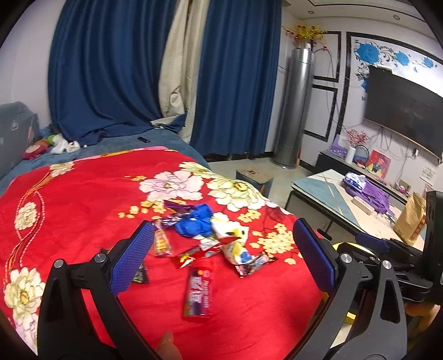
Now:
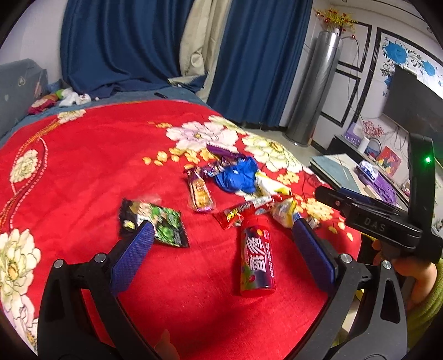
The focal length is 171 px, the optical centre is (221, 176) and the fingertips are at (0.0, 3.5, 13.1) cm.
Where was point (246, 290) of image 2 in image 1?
[186, 316]
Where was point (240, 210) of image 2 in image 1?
[191, 253]
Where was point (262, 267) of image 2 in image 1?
[198, 299]
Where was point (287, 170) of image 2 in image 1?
[248, 208]
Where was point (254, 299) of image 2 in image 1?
[199, 324]
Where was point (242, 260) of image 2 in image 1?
[186, 293]
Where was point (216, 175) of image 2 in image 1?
[175, 224]
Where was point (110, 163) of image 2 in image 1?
[93, 217]
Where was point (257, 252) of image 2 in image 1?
[196, 288]
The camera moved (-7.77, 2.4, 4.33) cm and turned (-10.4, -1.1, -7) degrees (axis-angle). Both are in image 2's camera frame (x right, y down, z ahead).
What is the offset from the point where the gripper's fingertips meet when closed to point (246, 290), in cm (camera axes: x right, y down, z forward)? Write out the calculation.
In image 1: (186, 316)
Lens distortion: too large to triangulate
Depth ≈ 12.7 cm
Right of the camera ≈ 2.2 cm
Down from the camera ≈ 10.2 cm
Offset = (right, down, depth) − fingertips = (2.2, 10.2, 12.7) − (0.0, 3.5, 13.1) = (2.2, 6.7, -0.4) cm
Between the fingers? no
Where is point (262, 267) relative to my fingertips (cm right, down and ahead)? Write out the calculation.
In image 1: (198, 299)
Lens distortion: too large to triangulate
Depth ≈ 13.9 cm
Right of the camera ≈ 3.8 cm
Down from the camera ≈ 8.4 cm
Offset = (right, down, depth) − fingertips = (3.8, 8.4, 13.9) − (0.0, 3.5, 13.1) = (3.8, 4.9, 0.8) cm
Between the fingers? no
